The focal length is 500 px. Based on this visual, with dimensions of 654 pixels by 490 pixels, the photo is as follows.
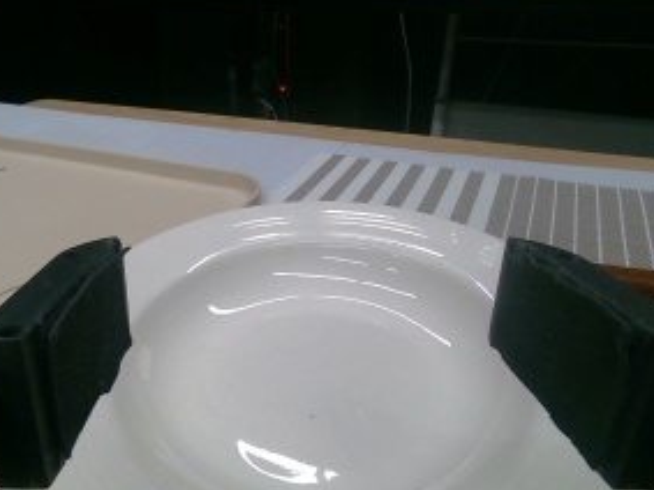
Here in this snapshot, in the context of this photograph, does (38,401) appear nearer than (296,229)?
Yes

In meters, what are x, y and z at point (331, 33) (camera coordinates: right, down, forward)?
(0.010, -0.726, 1.747)

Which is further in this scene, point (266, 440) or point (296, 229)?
point (296, 229)

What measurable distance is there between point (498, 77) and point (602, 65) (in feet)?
0.860

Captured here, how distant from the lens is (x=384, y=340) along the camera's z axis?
229 mm

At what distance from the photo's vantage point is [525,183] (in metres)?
0.386

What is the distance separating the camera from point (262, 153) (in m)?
0.445

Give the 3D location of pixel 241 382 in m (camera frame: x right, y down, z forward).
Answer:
(-0.035, 0.057, 0.203)

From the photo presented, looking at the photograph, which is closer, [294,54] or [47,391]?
[47,391]

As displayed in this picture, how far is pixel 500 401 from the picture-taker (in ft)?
0.608

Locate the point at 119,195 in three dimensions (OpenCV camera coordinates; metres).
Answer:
(-0.158, -0.038, 0.366)

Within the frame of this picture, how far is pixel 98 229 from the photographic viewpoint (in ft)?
1.048

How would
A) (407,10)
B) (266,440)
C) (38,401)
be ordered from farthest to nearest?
(407,10), (266,440), (38,401)

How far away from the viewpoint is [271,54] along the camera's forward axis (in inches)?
74.34

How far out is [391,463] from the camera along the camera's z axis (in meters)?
0.177

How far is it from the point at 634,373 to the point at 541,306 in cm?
1.9

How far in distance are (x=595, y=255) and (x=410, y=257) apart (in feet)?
0.404

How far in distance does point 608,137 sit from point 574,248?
1.420m

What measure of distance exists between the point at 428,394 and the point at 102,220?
0.243 metres

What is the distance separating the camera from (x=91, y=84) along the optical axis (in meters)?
1.358

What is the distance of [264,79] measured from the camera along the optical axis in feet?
6.334

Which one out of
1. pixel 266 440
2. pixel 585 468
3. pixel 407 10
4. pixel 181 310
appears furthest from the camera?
pixel 407 10

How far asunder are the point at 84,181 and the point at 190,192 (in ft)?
0.322
